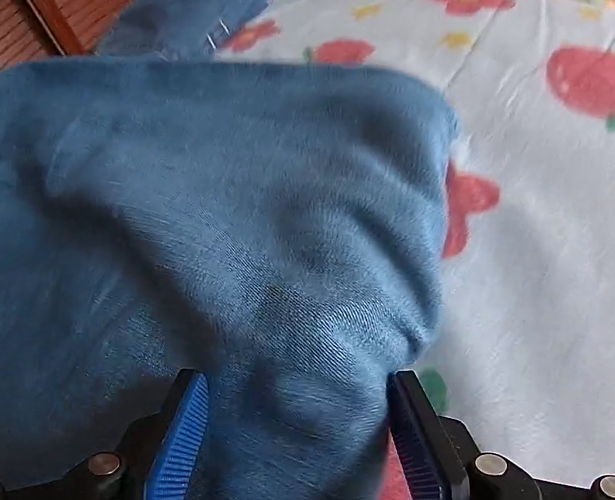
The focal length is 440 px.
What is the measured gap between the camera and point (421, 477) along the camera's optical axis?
8.0 centimetres

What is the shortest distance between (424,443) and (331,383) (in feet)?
0.10

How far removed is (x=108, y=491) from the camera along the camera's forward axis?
0.07m

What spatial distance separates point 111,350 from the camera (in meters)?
0.13

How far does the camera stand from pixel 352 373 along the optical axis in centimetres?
10.7

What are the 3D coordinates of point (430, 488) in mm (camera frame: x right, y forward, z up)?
(24, 74, -45)

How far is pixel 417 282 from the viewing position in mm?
127

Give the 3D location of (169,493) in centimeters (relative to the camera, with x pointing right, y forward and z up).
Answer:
(-2.6, 7.5, -4.7)

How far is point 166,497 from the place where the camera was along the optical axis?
0.239ft

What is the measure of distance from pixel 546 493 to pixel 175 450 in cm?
7.4

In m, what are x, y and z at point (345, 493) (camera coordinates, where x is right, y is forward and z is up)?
(0.010, 0.098, -0.059)

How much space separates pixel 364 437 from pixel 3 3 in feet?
3.15

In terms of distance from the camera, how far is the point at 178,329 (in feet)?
0.42

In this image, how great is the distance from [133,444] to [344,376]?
0.171ft

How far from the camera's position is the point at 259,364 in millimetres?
112

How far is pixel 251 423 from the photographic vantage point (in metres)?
0.11
